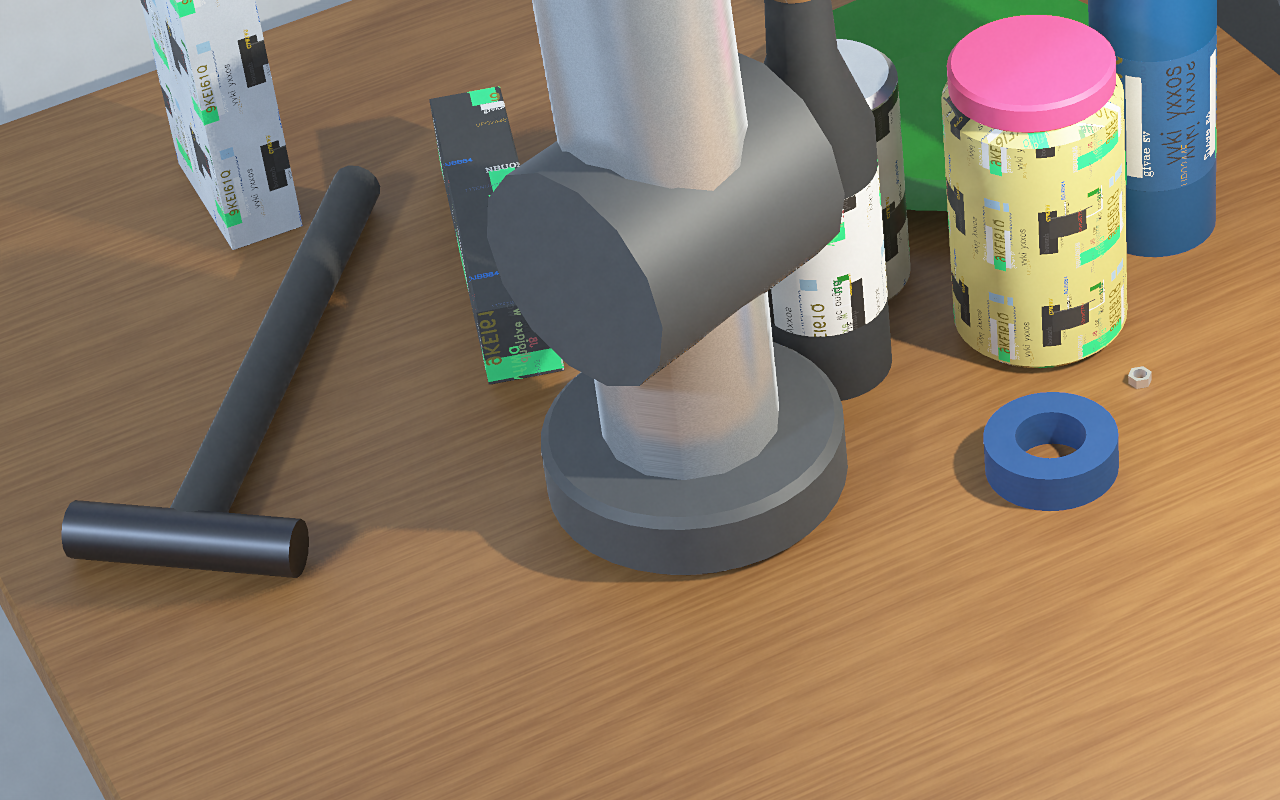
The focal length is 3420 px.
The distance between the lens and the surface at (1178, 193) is 5.4 feet.
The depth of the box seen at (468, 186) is 5.6 feet.
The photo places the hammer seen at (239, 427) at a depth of 5.3 feet.
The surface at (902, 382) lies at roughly 5.3 feet from the camera.
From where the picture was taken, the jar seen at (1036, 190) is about 5.1 feet away.
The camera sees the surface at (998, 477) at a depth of 5.1 feet.
